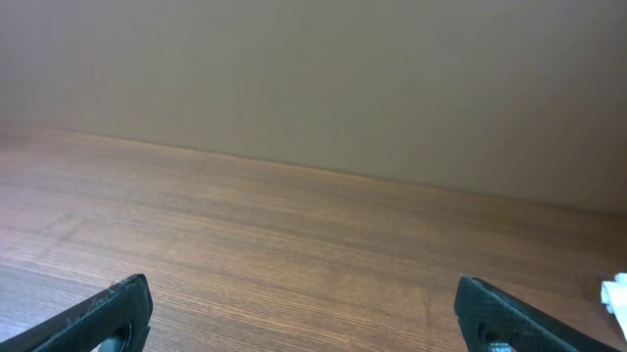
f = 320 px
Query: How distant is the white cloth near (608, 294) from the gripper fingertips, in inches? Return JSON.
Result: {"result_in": 17.2}
